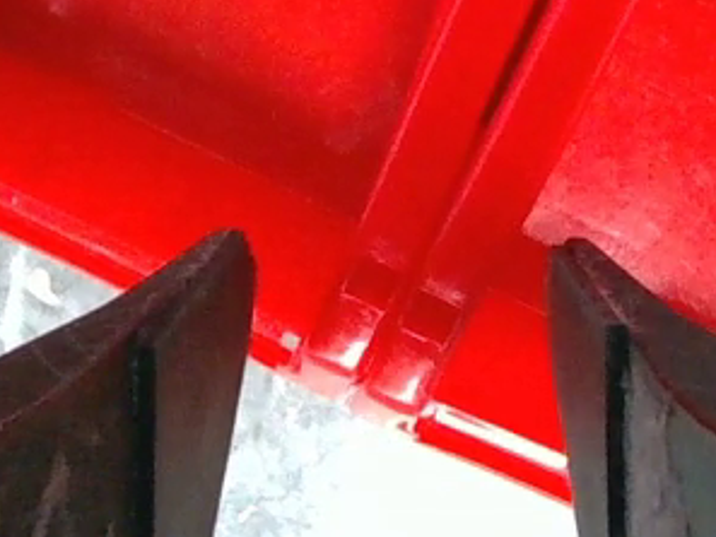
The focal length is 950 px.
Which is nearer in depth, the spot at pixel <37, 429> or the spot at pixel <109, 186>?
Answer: spot at pixel <37, 429>
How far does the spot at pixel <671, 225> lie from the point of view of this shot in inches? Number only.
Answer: 8.1
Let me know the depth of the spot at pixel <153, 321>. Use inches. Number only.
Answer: 4.2
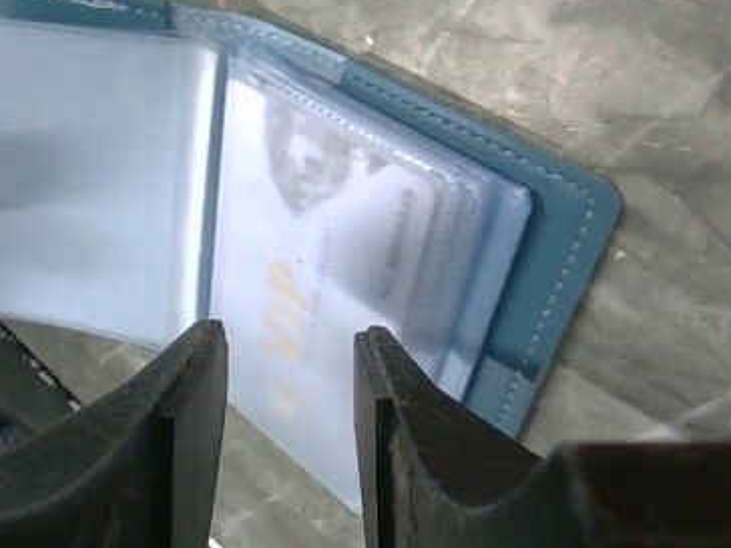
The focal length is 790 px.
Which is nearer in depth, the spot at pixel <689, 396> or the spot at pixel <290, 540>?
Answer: spot at pixel <689, 396>
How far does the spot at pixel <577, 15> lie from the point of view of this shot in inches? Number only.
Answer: 4.8
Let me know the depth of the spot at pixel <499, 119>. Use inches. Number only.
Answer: 5.4
